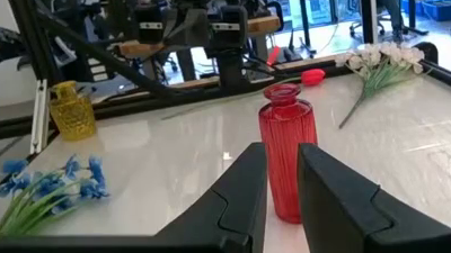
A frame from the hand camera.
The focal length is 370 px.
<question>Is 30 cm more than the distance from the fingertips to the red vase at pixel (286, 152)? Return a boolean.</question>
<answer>true</answer>
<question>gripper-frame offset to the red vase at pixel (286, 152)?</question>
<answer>1.9 cm to the right, 10.8 cm down, 20.1 cm forward</answer>
